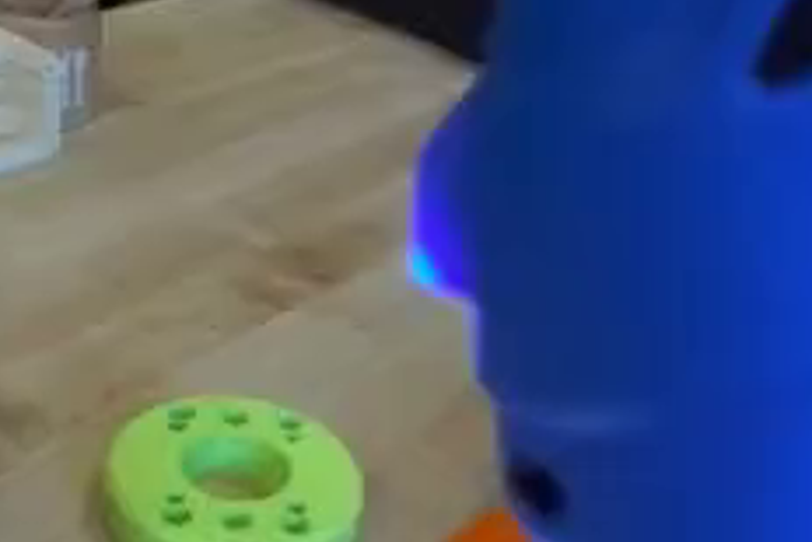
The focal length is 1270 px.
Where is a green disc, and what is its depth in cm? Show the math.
Pixel: (236, 480)
Edges: (106, 494), (362, 494)
Apparent span = 362 − 106 = 256 px
True span ≈ 8.6 cm
Distance = focal length × true span / apparent span = 1270 × 8.6 / 256 = 42.7 cm
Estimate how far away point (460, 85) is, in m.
0.821
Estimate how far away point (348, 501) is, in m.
0.428
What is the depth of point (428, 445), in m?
0.497
